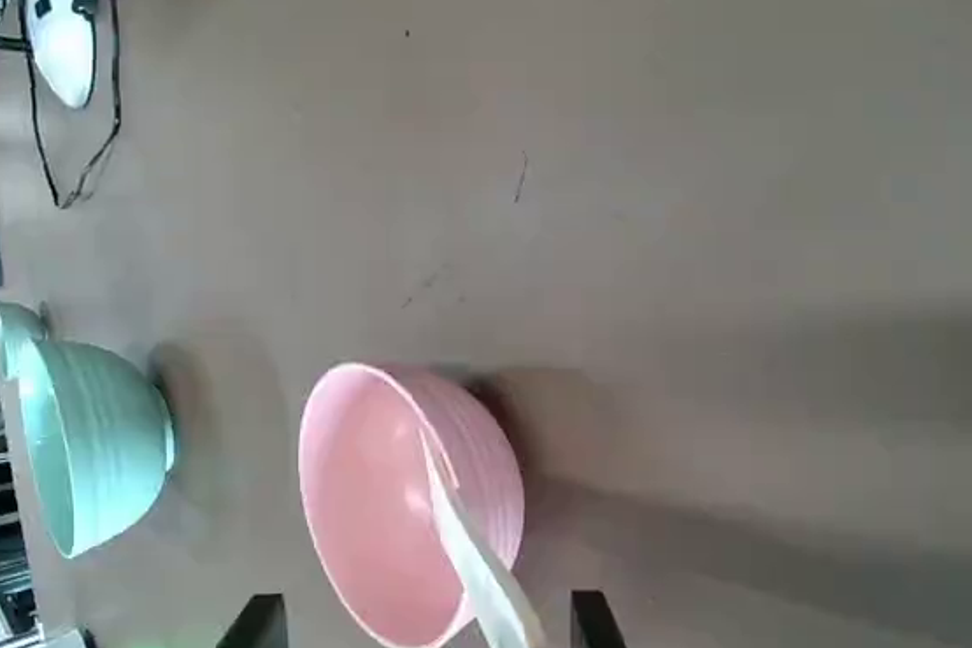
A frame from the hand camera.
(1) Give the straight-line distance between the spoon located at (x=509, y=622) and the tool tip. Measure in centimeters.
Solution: I estimate 2.3 cm.
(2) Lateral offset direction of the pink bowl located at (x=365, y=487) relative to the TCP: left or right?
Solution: It's left for the pink bowl located at (x=365, y=487).
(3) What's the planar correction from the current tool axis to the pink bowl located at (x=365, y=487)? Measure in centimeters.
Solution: Move the gripper 4.3 cm to the left and 2.1 cm down.
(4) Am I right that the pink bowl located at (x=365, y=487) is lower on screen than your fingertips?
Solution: No.
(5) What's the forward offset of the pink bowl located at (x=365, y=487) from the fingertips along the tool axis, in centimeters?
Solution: Estimated 17.2 cm.
